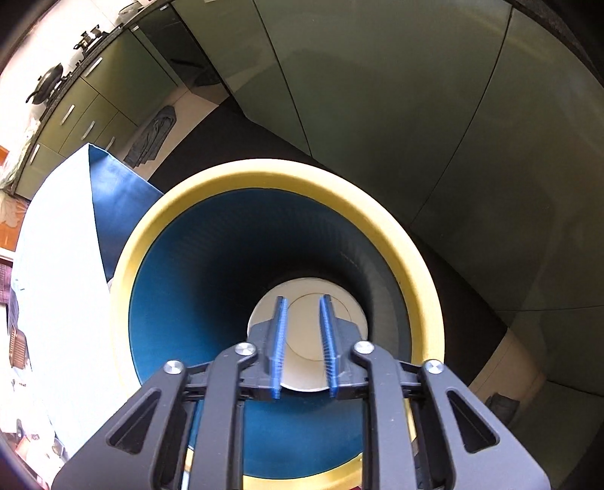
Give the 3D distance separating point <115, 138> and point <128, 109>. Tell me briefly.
A string stretched from point <115, 138> to point <128, 109> would measure 0.222 meters.

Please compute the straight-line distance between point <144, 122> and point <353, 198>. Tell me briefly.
The 3D distance between point <144, 122> and point <353, 198> comes to 1.780 meters.

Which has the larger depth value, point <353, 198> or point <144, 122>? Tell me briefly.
Of the two, point <353, 198> and point <144, 122>, the farther is point <144, 122>.

